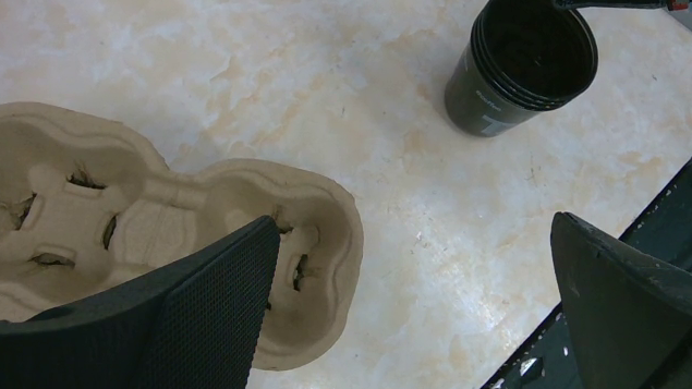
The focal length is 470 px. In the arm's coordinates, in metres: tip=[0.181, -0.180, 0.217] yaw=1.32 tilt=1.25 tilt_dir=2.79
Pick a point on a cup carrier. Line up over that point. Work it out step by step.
Cup carrier: pixel (64, 214)
Where the gripper would land: (351, 275)
Gap right in the picture ≈ -0.161 m
Gap up in the picture ≈ 0.033 m
Picture right, in the arm's axes = (cos(yaw), sin(yaw)) = (cos(1.32), sin(1.32)) = (0.248, 0.969)
Picture up, in the arm's axes = (-sin(yaw), cos(yaw)) = (-0.969, 0.248)
Move = gap right * picture right + gap up * picture up = -0.161 * (0.248, 0.969) + 0.033 * (-0.969, 0.248) = (-0.072, -0.148) m
Goal = tip + move = (0.181, -0.180) + (-0.072, -0.148) = (0.109, -0.328) m
Distance to move = sqrt((-0.072)^2 + (-0.148)^2) = 0.165 m
Lined up already (within 0.02 m)? 0.165 >= 0.02, so no
